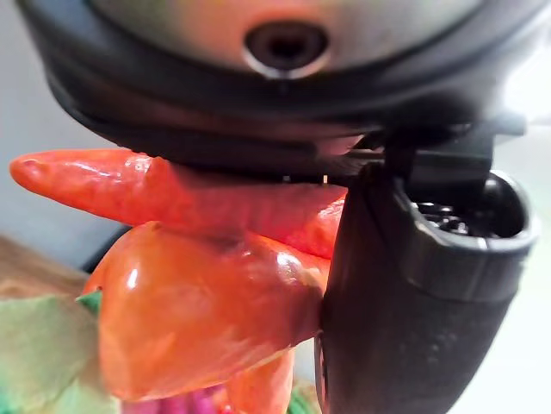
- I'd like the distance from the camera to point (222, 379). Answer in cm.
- 7.5 cm
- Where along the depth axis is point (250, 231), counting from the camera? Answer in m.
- 0.088 m
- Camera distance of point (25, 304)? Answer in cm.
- 5.4 cm
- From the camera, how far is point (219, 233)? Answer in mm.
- 82 mm
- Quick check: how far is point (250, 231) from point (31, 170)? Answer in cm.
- 7.9 cm
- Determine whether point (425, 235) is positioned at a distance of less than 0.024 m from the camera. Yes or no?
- No
